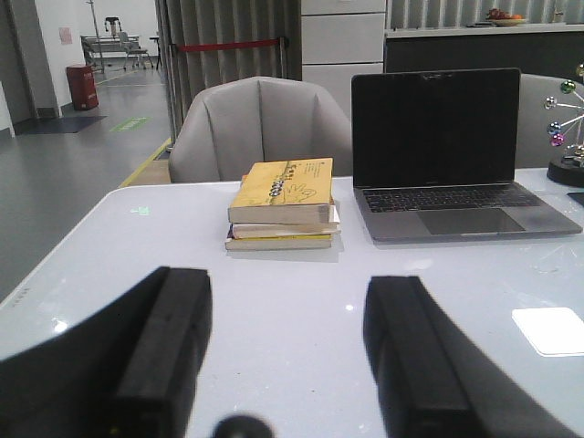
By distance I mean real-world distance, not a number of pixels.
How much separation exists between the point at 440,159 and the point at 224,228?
1.355ft

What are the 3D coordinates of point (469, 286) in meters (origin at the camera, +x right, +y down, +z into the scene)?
(0.212, 0.106, 0.540)

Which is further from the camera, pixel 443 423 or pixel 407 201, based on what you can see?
pixel 407 201

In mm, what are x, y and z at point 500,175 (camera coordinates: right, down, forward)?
(384, -43, 834)

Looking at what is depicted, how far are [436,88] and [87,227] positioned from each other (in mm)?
639

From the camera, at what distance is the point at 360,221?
723mm

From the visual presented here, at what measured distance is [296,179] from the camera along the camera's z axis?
719 millimetres

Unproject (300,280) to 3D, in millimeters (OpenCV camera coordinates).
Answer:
(10, 104, 567)

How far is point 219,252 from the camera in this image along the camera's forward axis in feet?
2.11

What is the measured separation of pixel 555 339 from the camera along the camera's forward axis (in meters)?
0.45

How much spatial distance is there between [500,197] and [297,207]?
37.6cm

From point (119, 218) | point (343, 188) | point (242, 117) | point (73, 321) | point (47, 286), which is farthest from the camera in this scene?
point (242, 117)

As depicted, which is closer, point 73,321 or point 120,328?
point 120,328

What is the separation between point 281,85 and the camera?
1172 millimetres

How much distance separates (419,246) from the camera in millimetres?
635

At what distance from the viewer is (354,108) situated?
2.631 feet

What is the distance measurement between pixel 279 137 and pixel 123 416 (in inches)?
44.70

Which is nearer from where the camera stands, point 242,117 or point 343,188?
point 343,188

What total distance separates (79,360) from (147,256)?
0.59 m

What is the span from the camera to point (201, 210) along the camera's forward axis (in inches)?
30.82

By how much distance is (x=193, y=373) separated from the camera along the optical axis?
0.311ft

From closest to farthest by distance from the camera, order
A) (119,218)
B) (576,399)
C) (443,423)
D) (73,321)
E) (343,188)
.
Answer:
(443,423) → (576,399) → (73,321) → (119,218) → (343,188)

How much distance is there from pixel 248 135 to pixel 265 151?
0.06m
